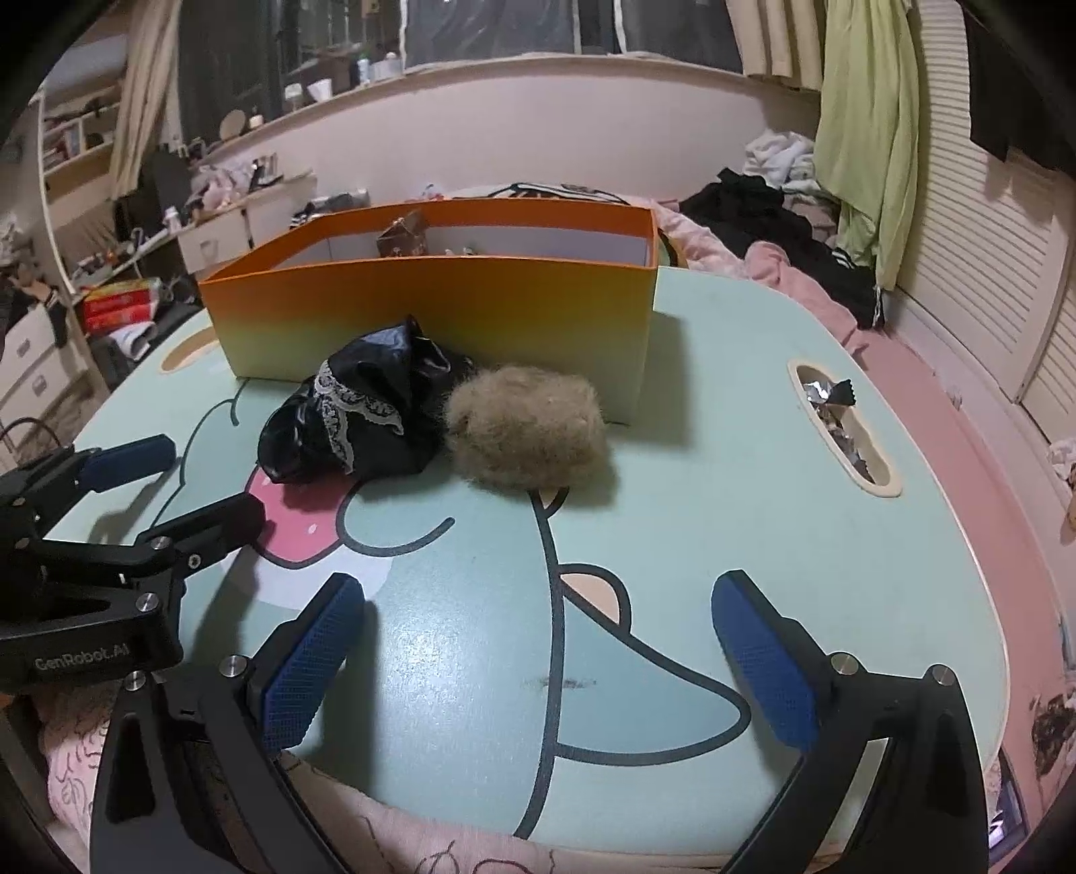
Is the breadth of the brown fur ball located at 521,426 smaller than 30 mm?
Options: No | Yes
No
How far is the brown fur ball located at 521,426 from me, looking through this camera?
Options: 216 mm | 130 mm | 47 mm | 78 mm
130 mm
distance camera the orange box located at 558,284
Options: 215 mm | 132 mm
132 mm
